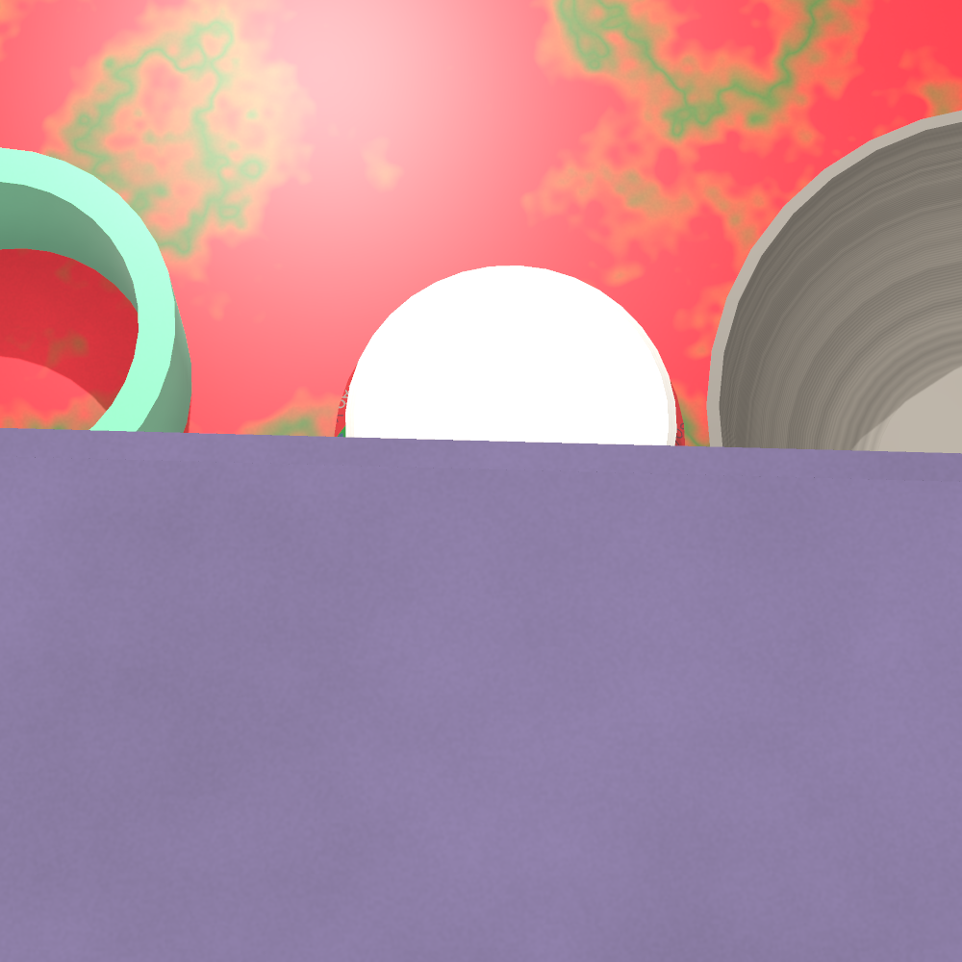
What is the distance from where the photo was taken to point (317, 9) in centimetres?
81.5

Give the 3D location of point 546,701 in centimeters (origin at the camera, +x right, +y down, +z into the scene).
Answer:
(0.9, 2.9, 39.6)

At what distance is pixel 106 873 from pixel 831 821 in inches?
3.73

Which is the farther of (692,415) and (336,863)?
(692,415)

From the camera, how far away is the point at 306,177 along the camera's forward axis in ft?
2.629

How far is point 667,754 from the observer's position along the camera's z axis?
0.394m

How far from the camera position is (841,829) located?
39.1 centimetres

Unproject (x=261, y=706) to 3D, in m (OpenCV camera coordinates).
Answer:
(-0.029, 0.030, 0.395)

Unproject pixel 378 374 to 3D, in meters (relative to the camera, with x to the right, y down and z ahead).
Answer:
(-0.023, -0.024, 0.680)

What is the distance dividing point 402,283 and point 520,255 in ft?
0.106

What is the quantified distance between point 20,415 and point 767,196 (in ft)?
0.676

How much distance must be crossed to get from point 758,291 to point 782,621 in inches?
13.79

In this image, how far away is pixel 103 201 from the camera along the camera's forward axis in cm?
74.8

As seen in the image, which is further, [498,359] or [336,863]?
[498,359]

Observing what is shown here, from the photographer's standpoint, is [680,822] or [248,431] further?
[248,431]

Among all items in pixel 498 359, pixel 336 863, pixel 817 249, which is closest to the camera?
pixel 336 863

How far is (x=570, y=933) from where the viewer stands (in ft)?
1.271

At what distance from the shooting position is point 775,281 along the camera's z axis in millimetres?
748

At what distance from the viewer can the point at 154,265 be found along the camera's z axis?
0.743 meters

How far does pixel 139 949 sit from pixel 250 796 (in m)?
0.024

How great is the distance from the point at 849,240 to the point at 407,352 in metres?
0.140

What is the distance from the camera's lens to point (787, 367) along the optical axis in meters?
0.764

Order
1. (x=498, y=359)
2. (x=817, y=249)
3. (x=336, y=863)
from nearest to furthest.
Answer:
(x=336, y=863)
(x=498, y=359)
(x=817, y=249)
